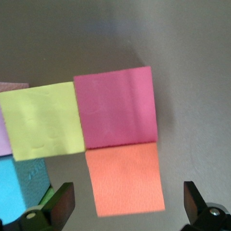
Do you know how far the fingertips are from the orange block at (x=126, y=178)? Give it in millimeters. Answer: 12 millimeters
